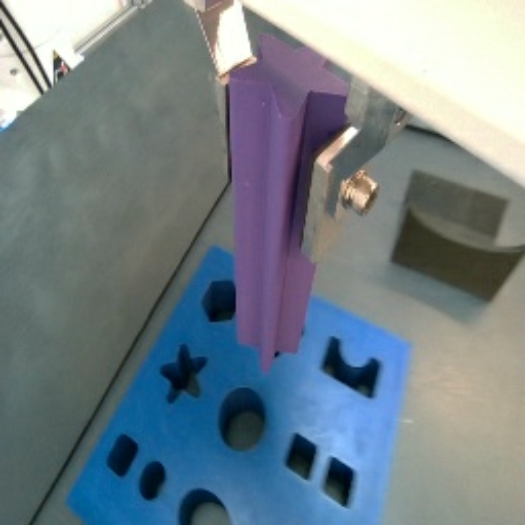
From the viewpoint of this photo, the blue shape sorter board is 27.1 centimetres away.
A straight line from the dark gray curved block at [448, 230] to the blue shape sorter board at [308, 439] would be 30.0 centimetres long.
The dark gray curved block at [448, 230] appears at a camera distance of 42.6 centimetres.
